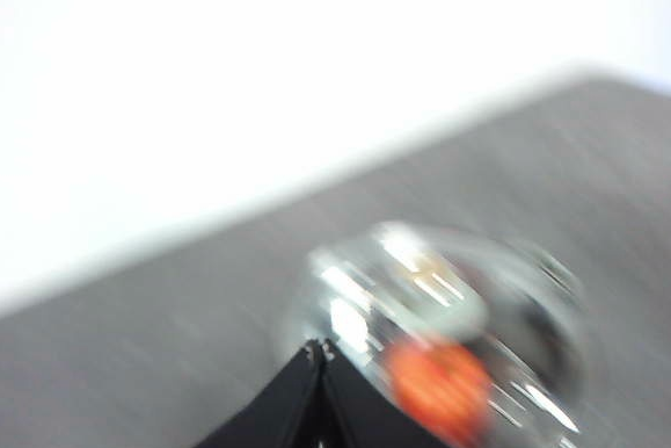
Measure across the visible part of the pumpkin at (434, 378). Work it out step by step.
Real size ≈ 10.1 cm
Opposite edges: (392, 345), (486, 420)
Size in pixels = √((486 − 392)² + (420 − 345)²) = 120 px
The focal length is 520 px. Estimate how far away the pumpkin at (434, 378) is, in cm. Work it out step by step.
Distance = focal length × real size ÷ size in pixels = 520 × 10.1 ÷ 120 = 43.8 cm
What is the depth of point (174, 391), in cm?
59.9
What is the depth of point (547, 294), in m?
0.454
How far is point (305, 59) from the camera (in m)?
0.811
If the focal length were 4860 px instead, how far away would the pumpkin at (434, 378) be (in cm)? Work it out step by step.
Distance = focal length × real size ÷ size in pixels = 4860 × 10.1 ÷ 120 = 409.1 cm
